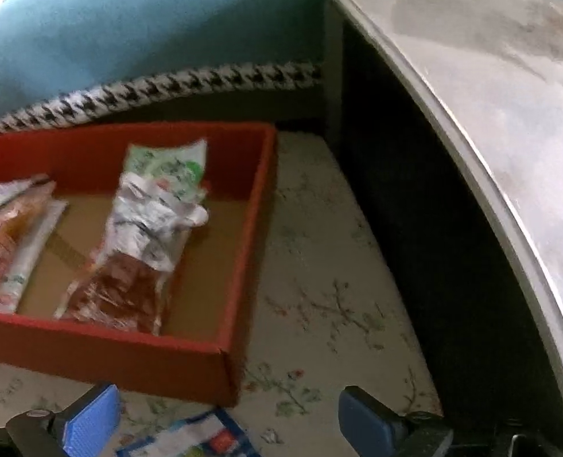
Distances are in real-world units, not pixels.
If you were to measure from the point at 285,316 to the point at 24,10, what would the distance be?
331 millimetres

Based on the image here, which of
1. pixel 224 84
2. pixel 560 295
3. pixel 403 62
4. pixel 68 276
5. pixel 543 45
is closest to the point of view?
pixel 560 295

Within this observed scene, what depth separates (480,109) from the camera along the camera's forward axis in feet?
0.532

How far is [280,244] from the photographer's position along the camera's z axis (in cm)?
31.7

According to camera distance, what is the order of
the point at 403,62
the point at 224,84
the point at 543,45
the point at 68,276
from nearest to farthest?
the point at 403,62 < the point at 543,45 < the point at 68,276 < the point at 224,84

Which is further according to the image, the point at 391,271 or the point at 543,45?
the point at 391,271

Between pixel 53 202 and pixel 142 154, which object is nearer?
pixel 142 154

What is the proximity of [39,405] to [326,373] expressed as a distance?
0.599 ft

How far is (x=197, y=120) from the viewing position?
36.1 centimetres

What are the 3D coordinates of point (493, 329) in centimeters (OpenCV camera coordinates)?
(8.9, 3.8, 15.8)

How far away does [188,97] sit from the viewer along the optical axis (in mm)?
342

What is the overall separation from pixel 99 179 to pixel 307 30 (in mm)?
215

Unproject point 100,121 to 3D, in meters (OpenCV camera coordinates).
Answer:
(-0.145, -0.092, 0.323)

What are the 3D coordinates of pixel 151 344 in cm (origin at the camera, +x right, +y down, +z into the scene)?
(-5.9, 5.2, 18.3)

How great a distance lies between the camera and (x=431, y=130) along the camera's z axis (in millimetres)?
185

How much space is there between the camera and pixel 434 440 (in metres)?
0.077

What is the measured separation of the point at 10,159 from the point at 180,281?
0.212 metres

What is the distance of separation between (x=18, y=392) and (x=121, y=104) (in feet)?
0.765

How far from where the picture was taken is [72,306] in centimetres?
22.7

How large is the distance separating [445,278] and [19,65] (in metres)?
0.344

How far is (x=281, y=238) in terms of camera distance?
0.321m

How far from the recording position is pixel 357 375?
24.2 cm

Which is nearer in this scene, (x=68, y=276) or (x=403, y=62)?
(x=403, y=62)
